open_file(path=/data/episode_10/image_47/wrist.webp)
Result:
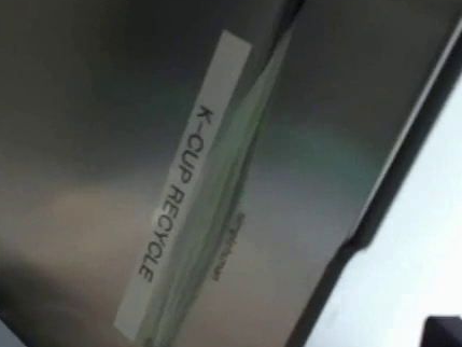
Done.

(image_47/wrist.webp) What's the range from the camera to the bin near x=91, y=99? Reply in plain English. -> Close to 29.9 cm.
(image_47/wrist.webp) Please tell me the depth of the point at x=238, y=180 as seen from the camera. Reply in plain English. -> The depth is 25.6 cm.
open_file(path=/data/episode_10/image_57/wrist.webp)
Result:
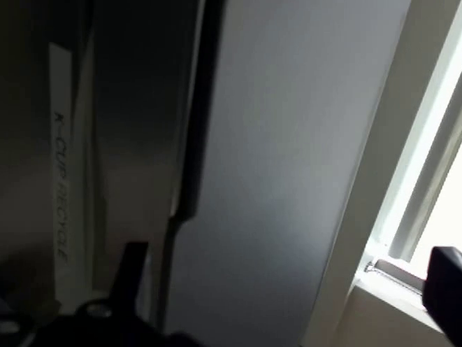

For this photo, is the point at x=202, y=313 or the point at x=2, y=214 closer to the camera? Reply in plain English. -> Should be the point at x=202, y=313.
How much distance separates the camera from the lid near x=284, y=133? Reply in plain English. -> Roughly 17.9 cm.
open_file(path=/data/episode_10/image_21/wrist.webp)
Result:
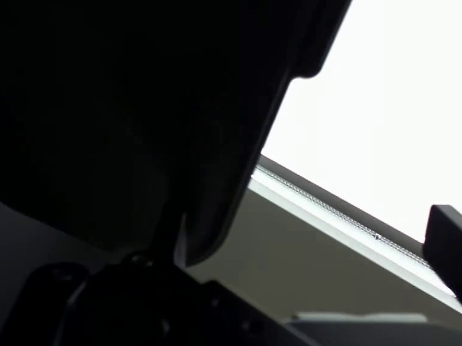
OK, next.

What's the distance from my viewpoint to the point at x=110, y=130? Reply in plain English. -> Roughly 15.0 cm from the viewpoint.
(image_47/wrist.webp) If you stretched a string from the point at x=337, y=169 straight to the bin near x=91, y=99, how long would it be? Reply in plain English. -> The distance is about 10.8 cm.
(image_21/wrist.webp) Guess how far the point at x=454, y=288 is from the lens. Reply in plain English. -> The depth is 14.2 cm.
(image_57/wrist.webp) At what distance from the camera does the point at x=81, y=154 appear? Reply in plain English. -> The camera is 18.3 cm from the point at x=81, y=154.
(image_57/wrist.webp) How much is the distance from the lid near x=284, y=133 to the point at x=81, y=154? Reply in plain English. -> 7.3 cm
